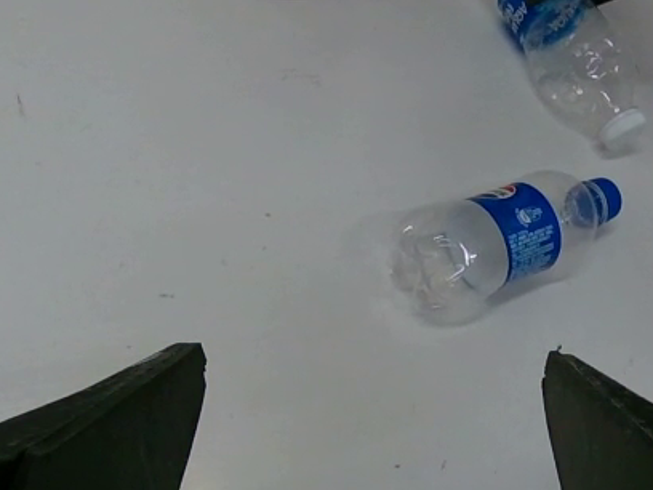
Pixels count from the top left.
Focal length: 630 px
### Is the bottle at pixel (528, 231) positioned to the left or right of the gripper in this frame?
From what I can see, right.

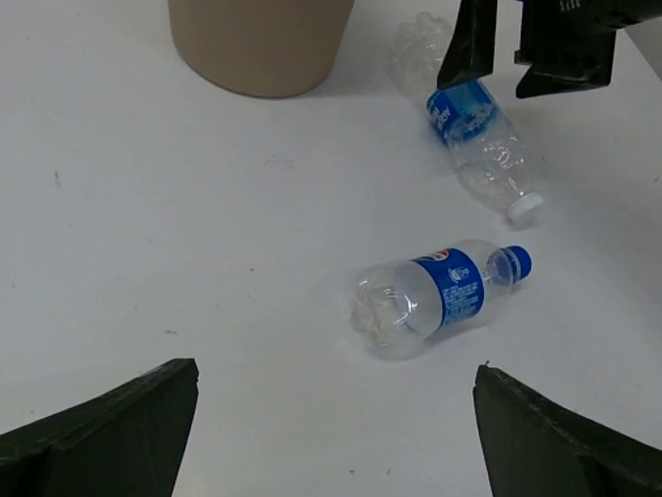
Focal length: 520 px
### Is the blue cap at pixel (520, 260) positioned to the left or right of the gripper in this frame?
From what I can see, right.

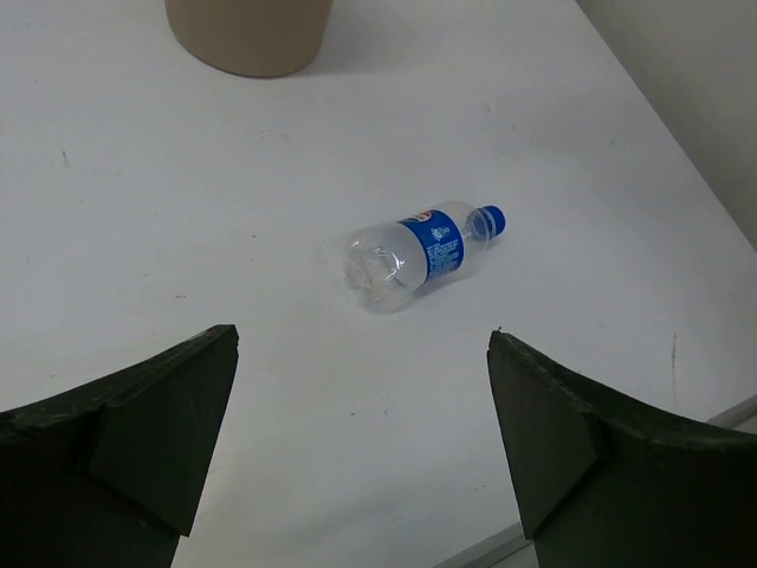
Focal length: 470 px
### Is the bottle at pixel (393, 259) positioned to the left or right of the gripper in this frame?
From what I can see, right.

